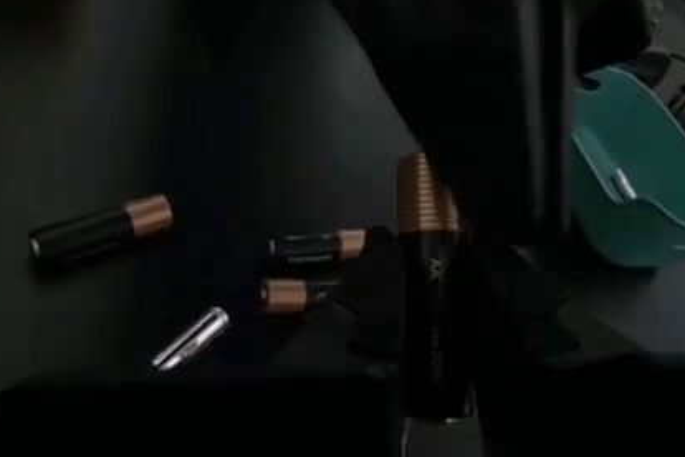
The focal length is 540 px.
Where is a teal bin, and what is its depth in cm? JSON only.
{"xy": [631, 144], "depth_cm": 43.2}
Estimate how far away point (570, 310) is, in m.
0.071
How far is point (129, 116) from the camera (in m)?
0.254
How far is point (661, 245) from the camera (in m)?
0.327
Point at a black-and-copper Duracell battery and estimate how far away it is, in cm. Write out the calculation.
Location: (83, 235)
Opposite edges: (94, 211), (105, 250)
Size in the image = √((105 − 94)² + (250 − 211)²) = 41 px
Actual size ≈ 1.5 cm
Distance from the camera = focal length × actual size / size in the image = 540 × 1.5 / 41 = 19.8 cm
